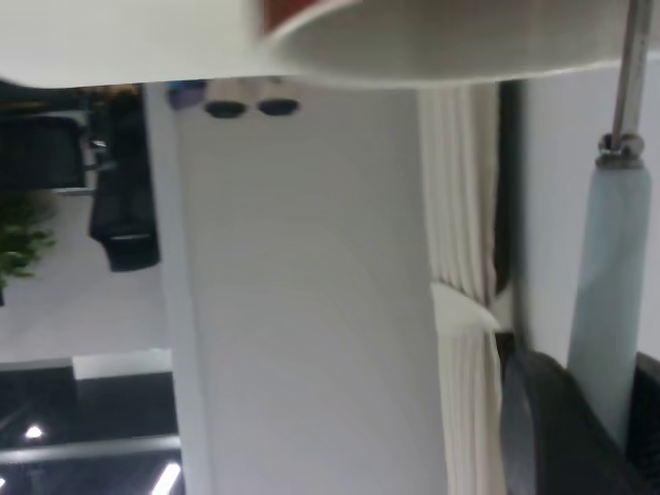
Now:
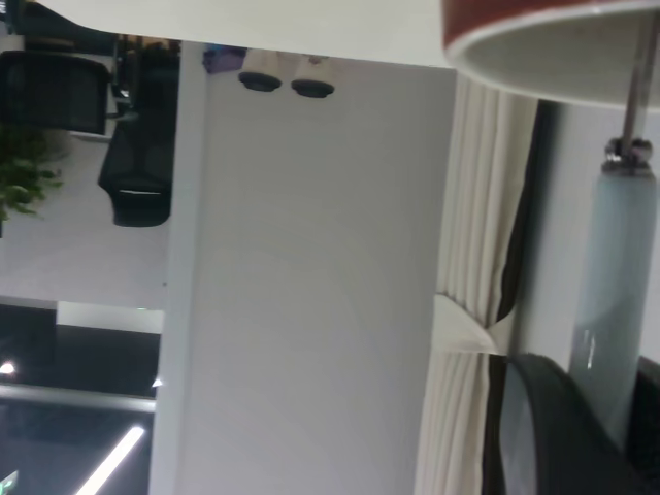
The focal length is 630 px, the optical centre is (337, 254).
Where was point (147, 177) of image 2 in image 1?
[136, 221]
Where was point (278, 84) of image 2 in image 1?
[244, 108]
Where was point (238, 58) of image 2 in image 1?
[199, 91]
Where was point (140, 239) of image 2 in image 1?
[140, 282]
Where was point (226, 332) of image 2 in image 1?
[236, 357]
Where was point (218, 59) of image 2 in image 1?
[182, 95]
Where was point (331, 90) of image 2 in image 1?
[296, 105]
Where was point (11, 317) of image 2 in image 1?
[28, 381]
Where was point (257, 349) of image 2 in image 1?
[269, 368]
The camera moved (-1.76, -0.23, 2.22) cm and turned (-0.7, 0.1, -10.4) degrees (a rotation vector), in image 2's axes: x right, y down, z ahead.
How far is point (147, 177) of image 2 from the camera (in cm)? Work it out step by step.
Match in image 1: (136, 221)
Lens distortion: small
Without the rotation = (136, 221) rotated by (0.7, -0.1, 10.4) degrees = (145, 177)
Disparity in x = 145 - 147 = -2 px, too small to triangulate
Depth ≈ 310.3 cm
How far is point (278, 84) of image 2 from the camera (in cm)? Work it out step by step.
Match in image 1: (244, 108)
Lens distortion: small
Without the rotation = (244, 108) rotated by (0.7, -0.1, 10.4) degrees = (271, 85)
Disparity in x = 271 - 278 = -7 px, too small to triangulate
Depth ≈ 130.8 cm
